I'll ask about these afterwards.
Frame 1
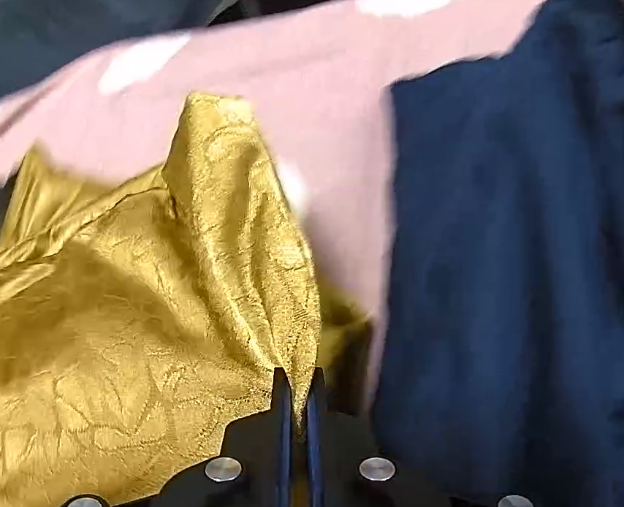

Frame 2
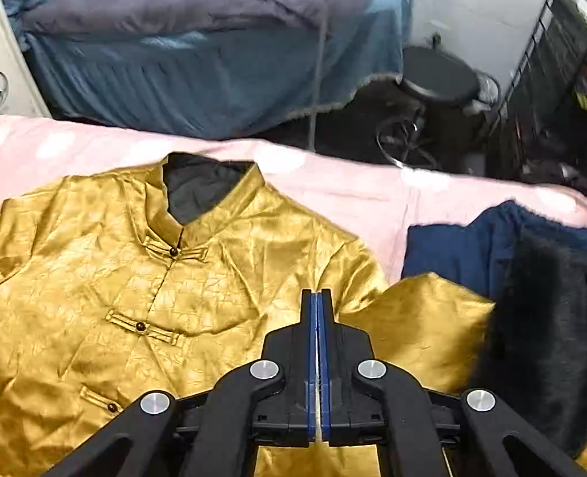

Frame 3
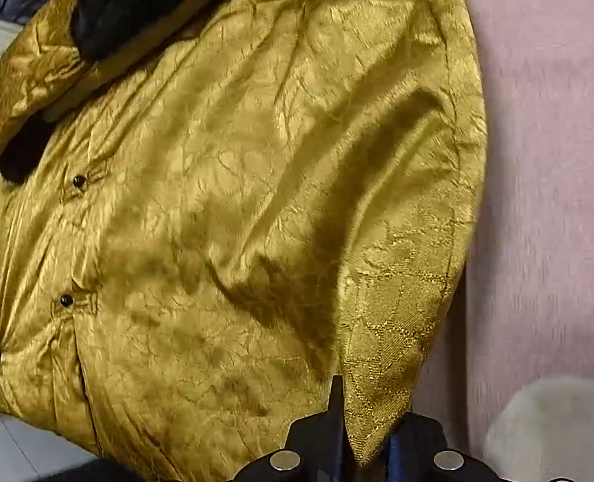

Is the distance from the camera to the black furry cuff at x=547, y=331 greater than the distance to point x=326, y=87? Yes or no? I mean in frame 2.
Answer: No
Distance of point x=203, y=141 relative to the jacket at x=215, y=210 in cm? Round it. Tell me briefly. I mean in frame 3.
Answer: Around 4 centimetres, point to point.
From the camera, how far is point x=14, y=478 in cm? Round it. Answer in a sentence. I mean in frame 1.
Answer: It's about 13 centimetres away.
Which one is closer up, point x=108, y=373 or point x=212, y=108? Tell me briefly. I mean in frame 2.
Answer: point x=108, y=373
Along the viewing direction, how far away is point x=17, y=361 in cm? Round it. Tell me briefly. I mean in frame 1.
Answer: Depth: 16 centimetres.
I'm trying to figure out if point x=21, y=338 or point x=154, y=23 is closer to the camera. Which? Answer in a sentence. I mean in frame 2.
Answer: The nearer one is point x=21, y=338.
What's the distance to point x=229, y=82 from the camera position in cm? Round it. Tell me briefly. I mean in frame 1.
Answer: 26 centimetres, roughly.
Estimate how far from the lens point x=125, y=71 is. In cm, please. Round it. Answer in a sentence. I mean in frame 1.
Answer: I'd estimate 29 centimetres.
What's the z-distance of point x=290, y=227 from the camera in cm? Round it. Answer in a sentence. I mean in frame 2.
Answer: It's 36 centimetres away.
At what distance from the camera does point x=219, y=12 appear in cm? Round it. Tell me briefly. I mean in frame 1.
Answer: Maybe 79 centimetres.
